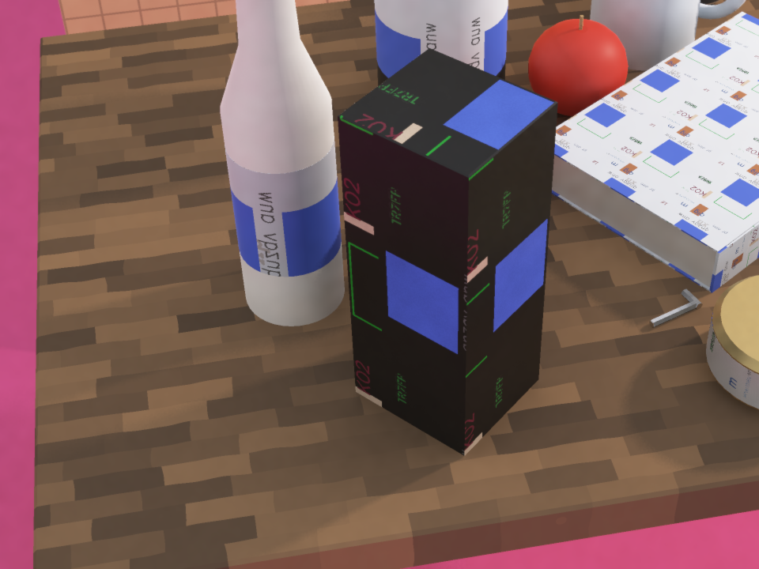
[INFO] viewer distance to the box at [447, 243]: 64 centimeters
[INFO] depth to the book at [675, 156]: 86 centimeters
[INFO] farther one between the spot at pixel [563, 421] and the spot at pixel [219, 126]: the spot at pixel [219, 126]
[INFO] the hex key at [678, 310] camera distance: 80 centimeters
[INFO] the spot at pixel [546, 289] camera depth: 82 centimeters
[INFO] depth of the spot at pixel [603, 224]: 86 centimeters
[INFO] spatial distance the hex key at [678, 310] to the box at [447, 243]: 22 centimeters
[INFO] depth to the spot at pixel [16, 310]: 176 centimeters
